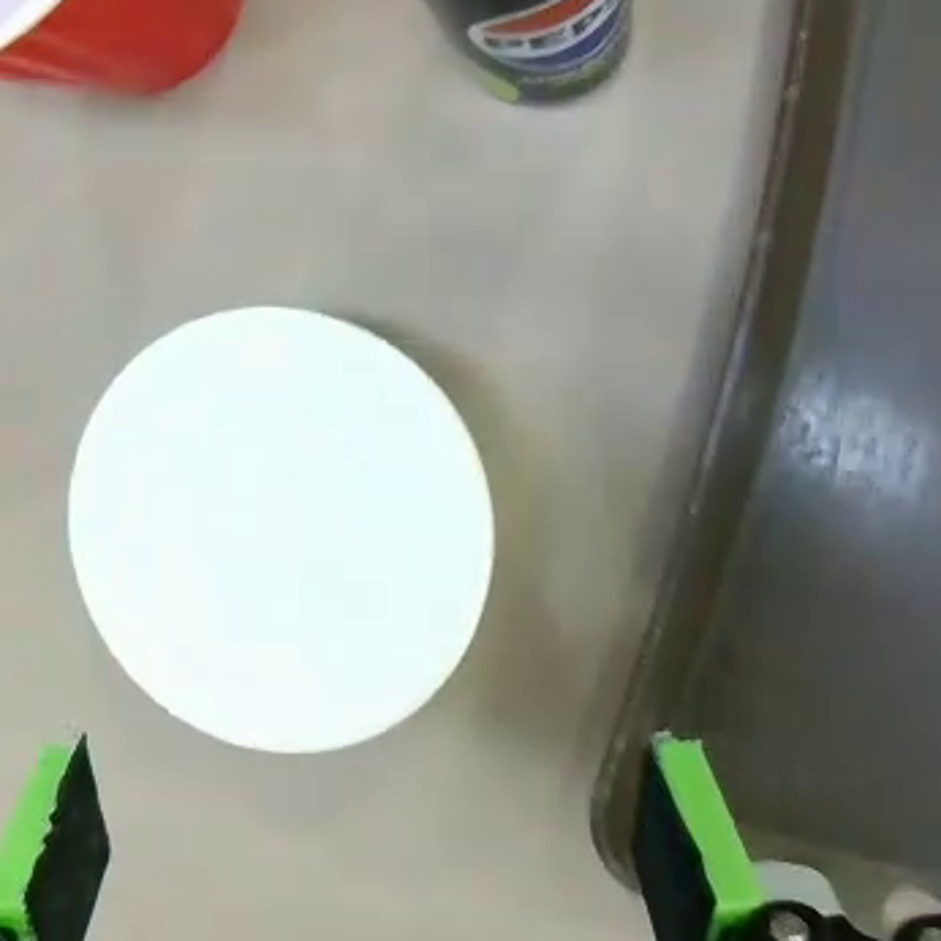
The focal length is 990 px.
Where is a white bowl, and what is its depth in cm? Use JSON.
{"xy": [281, 528], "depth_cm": 24.7}
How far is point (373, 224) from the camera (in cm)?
27.5
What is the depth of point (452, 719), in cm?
28.9
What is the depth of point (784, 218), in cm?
22.6
